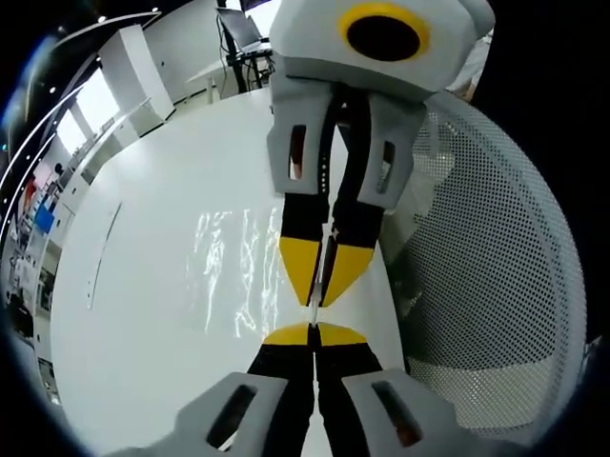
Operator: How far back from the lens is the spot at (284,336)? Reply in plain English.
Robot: Measured from the camera, the spot at (284,336) is 85 millimetres away.
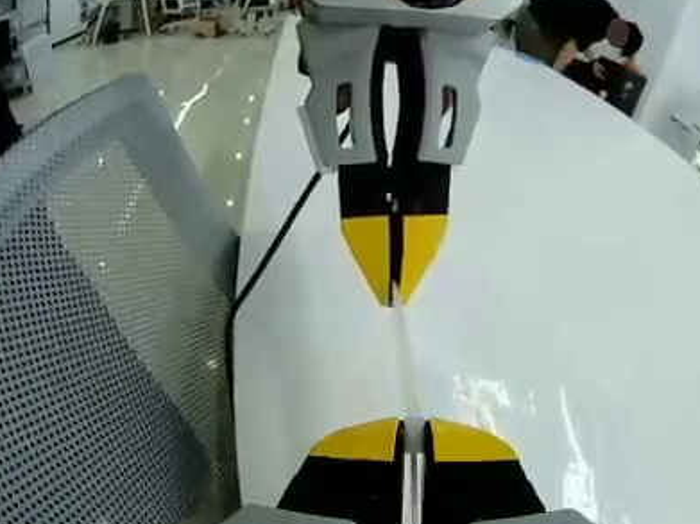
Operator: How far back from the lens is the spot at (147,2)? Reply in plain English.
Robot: Measured from the camera, the spot at (147,2) is 3545 millimetres away.
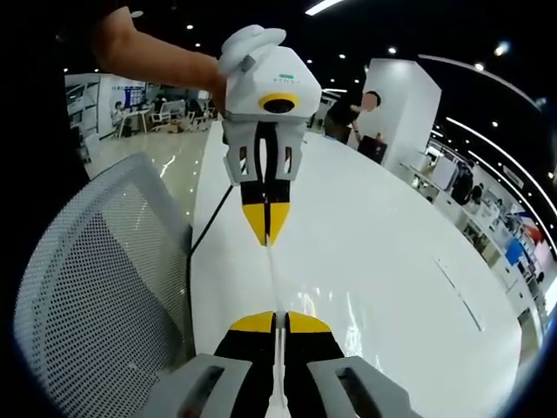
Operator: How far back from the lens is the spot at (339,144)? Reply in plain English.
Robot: Measured from the camera, the spot at (339,144) is 1425 millimetres away.
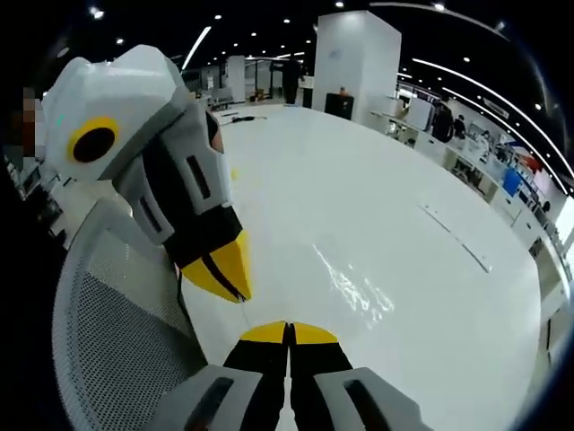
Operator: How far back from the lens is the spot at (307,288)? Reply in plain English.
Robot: Measured from the camera, the spot at (307,288) is 260 millimetres away.
